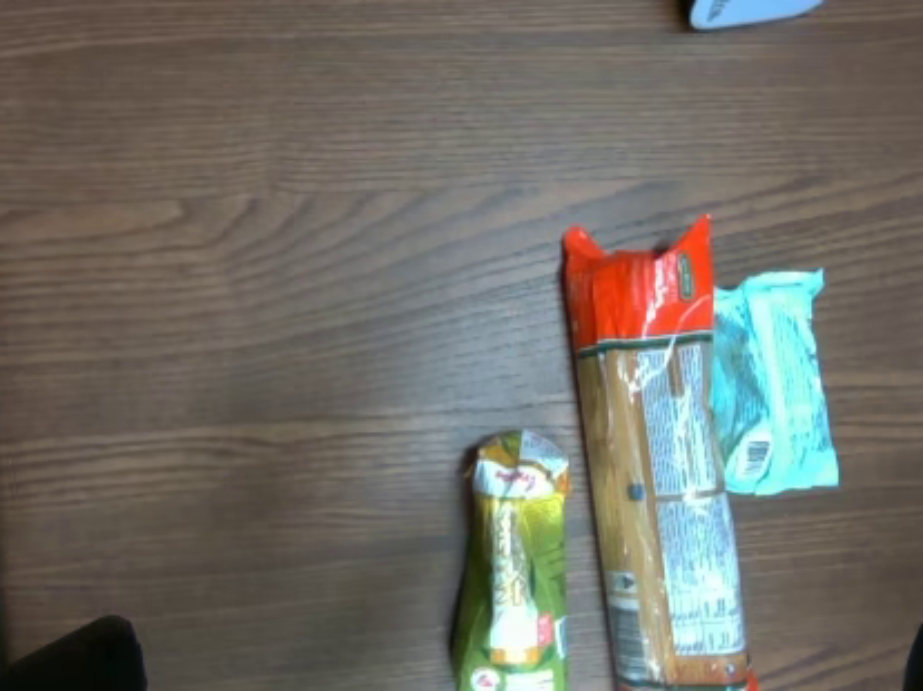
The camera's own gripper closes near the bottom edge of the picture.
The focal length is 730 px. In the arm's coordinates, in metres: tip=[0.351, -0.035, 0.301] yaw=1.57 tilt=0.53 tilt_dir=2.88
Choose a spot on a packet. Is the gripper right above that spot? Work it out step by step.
Packet: pixel (638, 293)
Where the gripper would land: (426, 495)
Offset right in the image: about 0.105 m
Offset up in the image: about 0.106 m
Image right, in the arm's axes = (cos(yaw), sin(yaw)) = (cos(1.57), sin(1.57)) = (0.001, 1.000)
Image up, in the arm's axes = (-sin(yaw), cos(yaw)) = (-1.000, 0.001)
Move = offset right * image right + offset up * image up = 0.105 * (0.001, 1.000) + 0.106 * (-1.000, 0.001) = (-0.106, 0.105) m
New position = tip + move = (0.351, -0.035) + (-0.106, 0.105) = (0.245, 0.070) m
Distance to move = sqrt((-0.106)^2 + 0.105^2) = 0.149 m
Lined up (within 0.02 m)? 0.149 >= 0.02, so no
